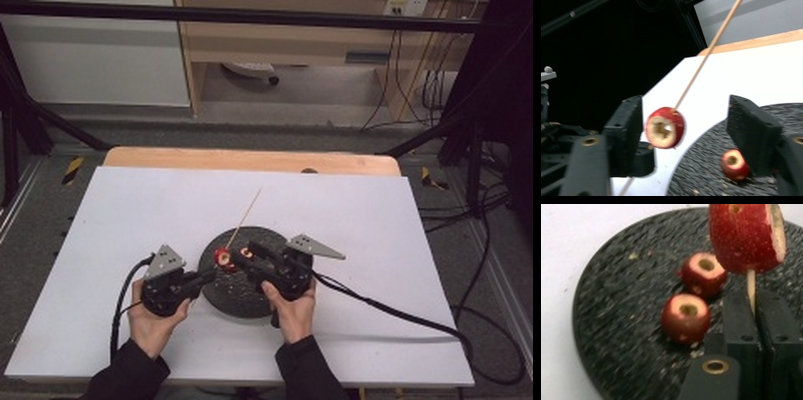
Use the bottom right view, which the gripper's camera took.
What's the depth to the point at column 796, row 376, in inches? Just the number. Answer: 2.6
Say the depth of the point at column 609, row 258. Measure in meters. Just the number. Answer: 0.219
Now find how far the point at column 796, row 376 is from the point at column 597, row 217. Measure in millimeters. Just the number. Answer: 252
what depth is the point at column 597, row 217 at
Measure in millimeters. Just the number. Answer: 283
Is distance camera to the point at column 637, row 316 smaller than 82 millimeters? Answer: No.
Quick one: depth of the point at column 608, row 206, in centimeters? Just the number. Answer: 29.7
